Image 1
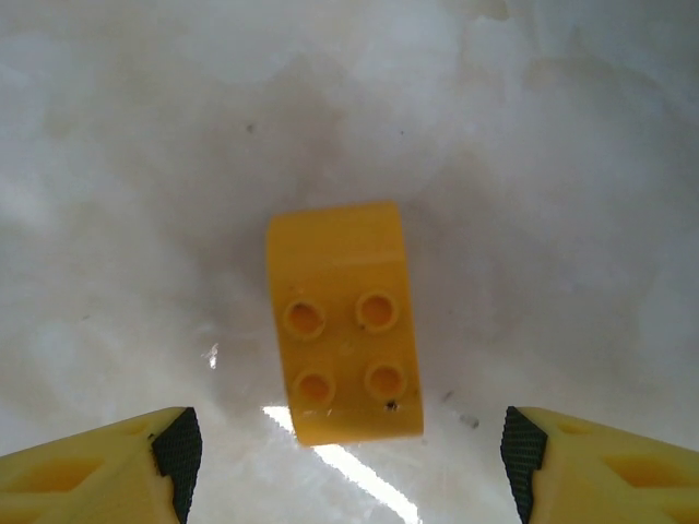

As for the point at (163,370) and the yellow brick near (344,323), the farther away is the point at (163,370).
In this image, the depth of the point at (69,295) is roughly 12.0 centimeters.
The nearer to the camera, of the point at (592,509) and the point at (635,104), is the point at (592,509).
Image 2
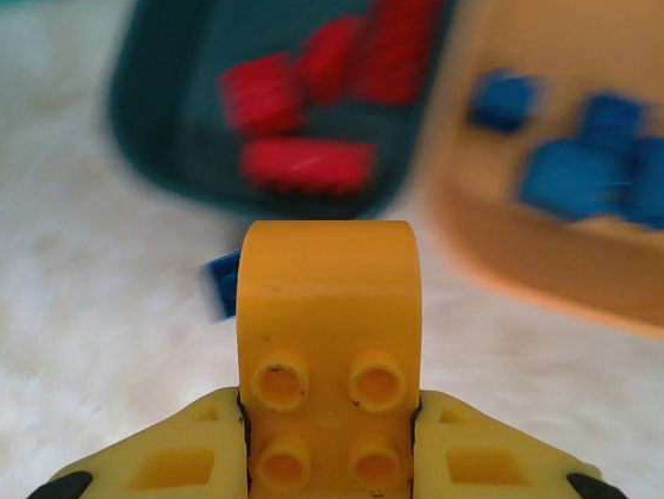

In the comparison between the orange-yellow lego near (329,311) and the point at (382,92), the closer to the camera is the orange-yellow lego near (329,311).
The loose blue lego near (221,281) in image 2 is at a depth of 24.7 centimeters.
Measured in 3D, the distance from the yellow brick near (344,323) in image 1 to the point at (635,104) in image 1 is 9.1 centimeters.
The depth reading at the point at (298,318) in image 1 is 9.7 centimeters.
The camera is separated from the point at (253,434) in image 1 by 12.3 centimeters.
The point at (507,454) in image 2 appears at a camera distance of 6.7 centimeters.
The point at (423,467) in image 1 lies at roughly 12.2 centimeters from the camera.
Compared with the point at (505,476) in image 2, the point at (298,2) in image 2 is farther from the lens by 23.3 centimeters.
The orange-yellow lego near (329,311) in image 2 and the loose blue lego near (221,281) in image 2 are 17.8 centimeters apart.
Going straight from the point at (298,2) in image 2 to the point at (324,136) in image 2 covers 9.1 centimeters.
